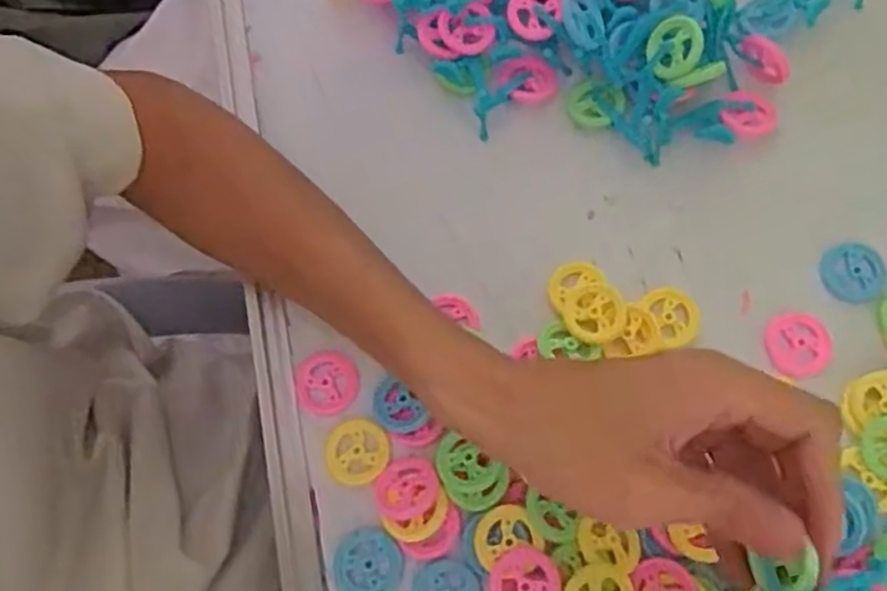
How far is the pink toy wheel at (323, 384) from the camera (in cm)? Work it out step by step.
Endpoints: (327, 351), (327, 417)
Real span ~ 3.2 cm
Span in the image = 417 - 351 = 66 px
Focal length ~ 750 px
Depth = focal length * real span / span in the image = 750 * 3.2 / 66 = 36.4 cm
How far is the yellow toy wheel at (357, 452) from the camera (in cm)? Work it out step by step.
Endpoints: (357, 417), (357, 488)
Real span ~ 3.2 cm
Span in the image = 488 - 417 = 71 px
Depth = focal length * real span / span in the image = 750 * 3.2 / 71 = 33.8 cm
